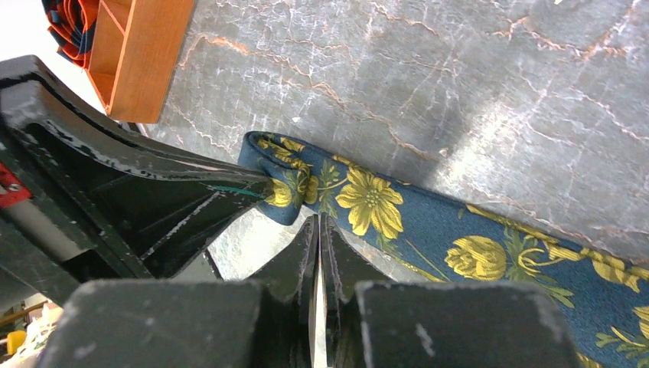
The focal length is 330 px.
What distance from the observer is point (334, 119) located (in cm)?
20.7

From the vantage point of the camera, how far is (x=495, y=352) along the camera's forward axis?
0.03m

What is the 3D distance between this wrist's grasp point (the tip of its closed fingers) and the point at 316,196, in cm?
5.2

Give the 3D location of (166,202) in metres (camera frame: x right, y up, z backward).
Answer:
(-0.073, -0.008, -0.154)

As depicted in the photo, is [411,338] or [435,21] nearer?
[411,338]

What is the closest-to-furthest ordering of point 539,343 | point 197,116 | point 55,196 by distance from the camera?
point 539,343, point 55,196, point 197,116

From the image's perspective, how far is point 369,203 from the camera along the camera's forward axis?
175mm

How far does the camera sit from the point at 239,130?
27.1 cm

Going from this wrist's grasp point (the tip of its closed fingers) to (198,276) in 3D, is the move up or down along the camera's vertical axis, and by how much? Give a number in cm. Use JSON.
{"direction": "down", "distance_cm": 7.2}

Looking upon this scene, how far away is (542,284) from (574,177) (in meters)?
0.04

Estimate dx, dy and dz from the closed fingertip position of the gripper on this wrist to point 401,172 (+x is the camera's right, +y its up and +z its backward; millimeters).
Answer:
(44, 24, -29)

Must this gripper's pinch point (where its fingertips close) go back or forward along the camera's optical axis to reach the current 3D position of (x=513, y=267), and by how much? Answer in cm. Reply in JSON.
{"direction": "back", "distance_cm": 1.8}

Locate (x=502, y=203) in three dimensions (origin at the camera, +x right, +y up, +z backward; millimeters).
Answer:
(80, -8, -147)

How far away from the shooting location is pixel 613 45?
0.397 ft

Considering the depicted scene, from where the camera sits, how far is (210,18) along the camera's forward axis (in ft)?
0.97

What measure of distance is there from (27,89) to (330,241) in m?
0.11

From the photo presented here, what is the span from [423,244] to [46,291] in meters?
0.15

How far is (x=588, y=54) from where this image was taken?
126 mm

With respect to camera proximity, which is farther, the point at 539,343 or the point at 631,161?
the point at 631,161

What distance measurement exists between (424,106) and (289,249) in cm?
10.9

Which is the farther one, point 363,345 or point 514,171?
point 514,171

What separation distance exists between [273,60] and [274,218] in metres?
0.12

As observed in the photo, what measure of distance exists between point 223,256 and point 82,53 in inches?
11.15

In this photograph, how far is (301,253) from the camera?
0.323 feet

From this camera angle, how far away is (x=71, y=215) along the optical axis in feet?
0.36

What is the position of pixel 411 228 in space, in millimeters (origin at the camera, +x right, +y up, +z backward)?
(43, -21, -159)

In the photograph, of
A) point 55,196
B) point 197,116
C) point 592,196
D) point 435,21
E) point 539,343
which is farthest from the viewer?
point 197,116
